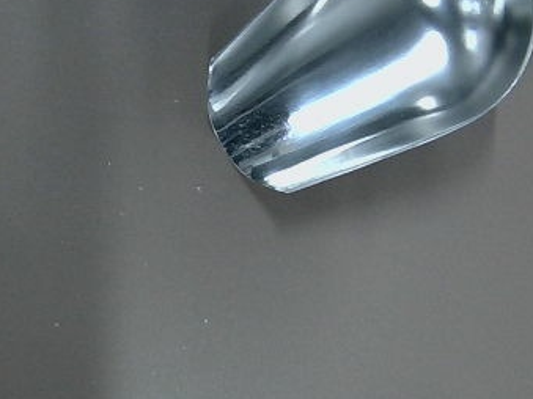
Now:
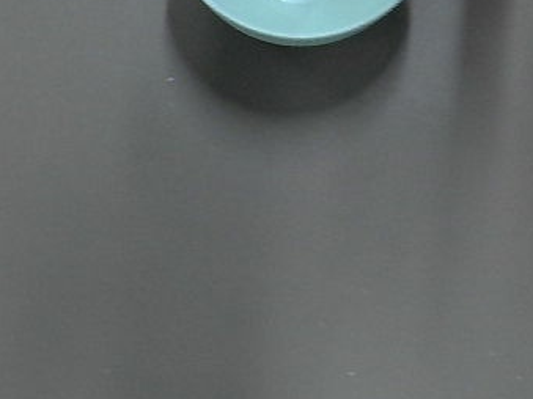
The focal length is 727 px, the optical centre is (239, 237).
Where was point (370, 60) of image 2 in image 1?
out of view
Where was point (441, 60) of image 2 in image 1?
out of view
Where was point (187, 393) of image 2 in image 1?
out of view
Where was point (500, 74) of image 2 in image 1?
out of view
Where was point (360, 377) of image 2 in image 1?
out of view
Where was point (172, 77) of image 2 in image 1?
out of view
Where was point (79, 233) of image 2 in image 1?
out of view
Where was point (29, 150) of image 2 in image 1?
out of view
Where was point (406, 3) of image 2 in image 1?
out of view
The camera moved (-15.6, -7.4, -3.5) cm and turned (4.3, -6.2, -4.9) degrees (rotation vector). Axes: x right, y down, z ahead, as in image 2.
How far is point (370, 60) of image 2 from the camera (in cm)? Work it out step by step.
In image 1: out of view, so can't triangulate
Depth ≈ 40.4 cm
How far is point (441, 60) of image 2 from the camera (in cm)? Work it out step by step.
In image 1: out of view, so can't triangulate
Depth ≈ 40.2 cm
